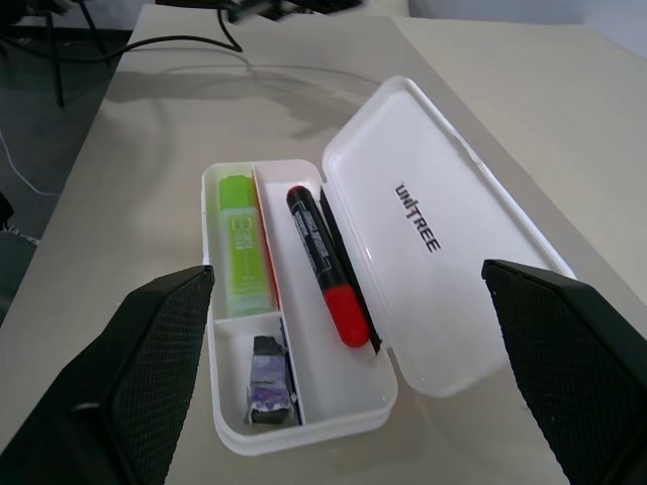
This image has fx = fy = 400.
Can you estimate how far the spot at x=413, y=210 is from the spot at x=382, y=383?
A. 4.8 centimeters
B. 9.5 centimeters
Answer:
B. 9.5 centimeters
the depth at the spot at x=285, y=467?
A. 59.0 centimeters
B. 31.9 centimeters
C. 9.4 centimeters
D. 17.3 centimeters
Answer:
D. 17.3 centimeters
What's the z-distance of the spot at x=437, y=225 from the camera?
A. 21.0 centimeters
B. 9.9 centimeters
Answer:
A. 21.0 centimeters
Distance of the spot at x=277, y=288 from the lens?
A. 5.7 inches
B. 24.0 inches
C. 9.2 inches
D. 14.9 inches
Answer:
C. 9.2 inches
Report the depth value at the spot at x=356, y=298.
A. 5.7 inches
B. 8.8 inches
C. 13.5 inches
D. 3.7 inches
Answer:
B. 8.8 inches
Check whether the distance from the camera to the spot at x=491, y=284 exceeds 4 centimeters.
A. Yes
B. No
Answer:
A. Yes
